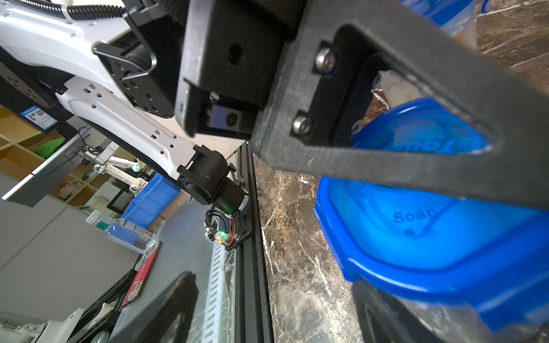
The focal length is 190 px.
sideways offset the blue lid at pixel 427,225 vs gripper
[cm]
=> 5.0 cm to the right
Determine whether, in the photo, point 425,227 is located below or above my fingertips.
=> above
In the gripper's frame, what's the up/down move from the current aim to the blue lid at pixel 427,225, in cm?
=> 4.4 cm up
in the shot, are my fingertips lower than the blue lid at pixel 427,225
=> yes
